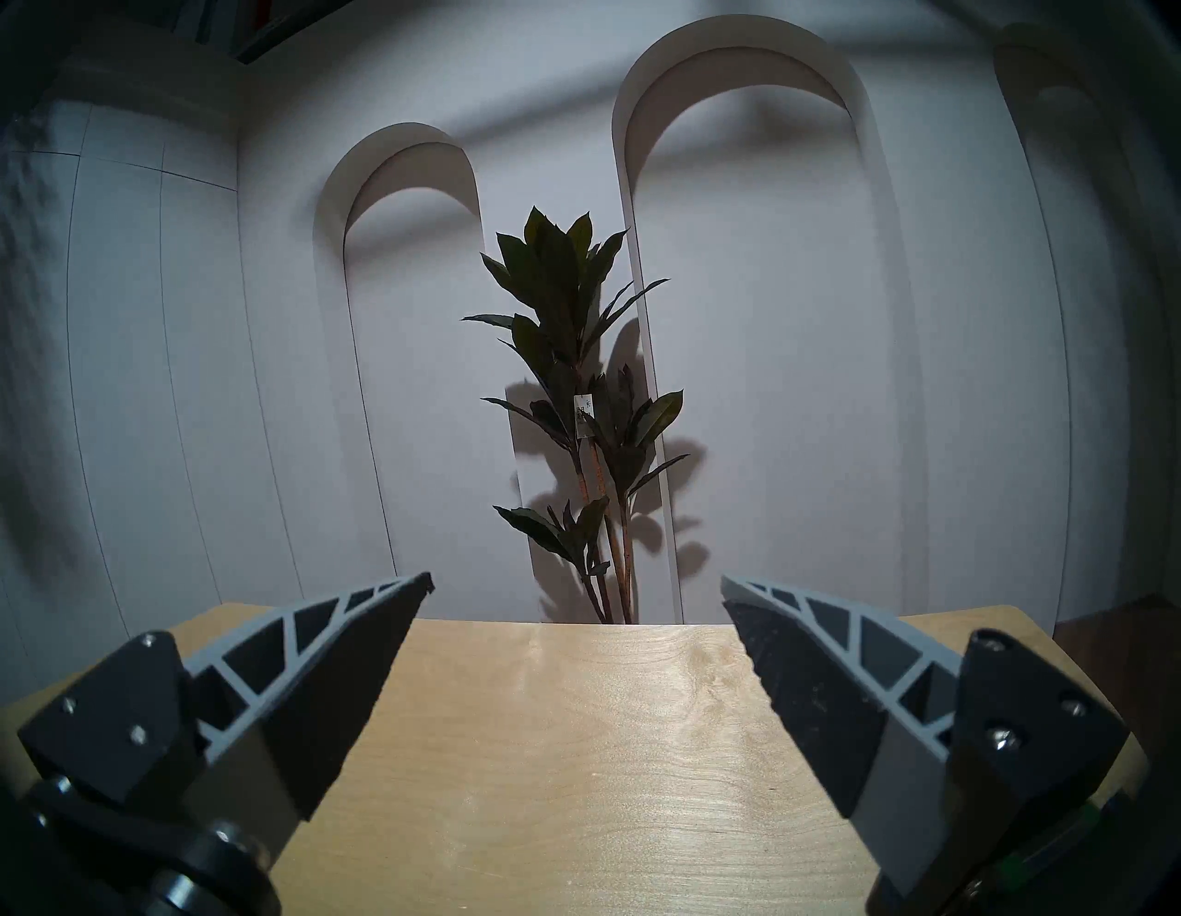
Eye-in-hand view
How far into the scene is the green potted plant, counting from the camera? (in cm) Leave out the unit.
136.2
